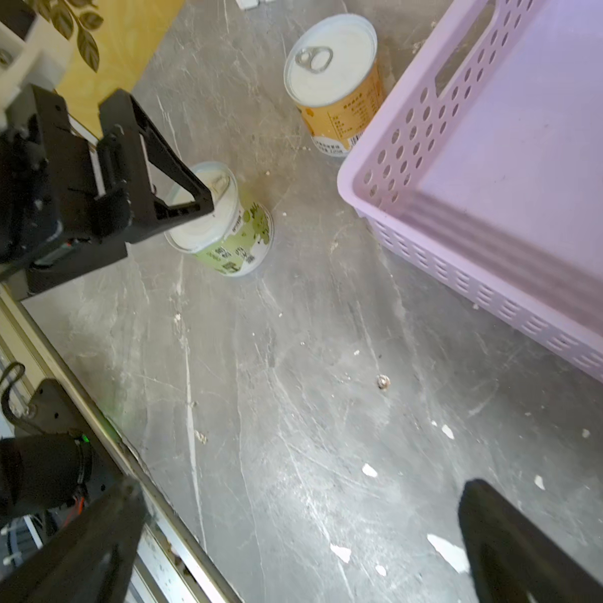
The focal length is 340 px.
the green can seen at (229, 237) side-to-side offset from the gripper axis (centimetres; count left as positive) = 5.2
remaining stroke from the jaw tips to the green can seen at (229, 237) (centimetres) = 19.7
